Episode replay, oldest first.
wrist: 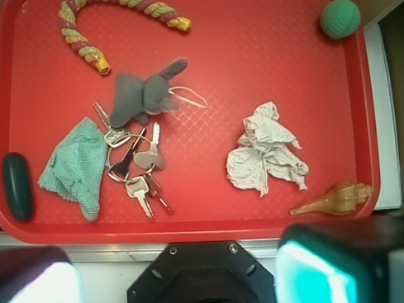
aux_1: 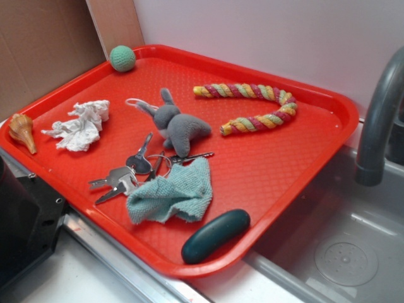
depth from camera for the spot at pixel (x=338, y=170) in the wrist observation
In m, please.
0.319
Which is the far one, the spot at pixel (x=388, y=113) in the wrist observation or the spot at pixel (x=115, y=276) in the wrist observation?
spot at pixel (x=388, y=113) in the wrist observation
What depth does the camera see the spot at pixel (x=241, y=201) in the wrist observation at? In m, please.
0.302
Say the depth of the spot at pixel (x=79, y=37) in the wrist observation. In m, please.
0.296
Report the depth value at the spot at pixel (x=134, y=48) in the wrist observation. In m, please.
0.309
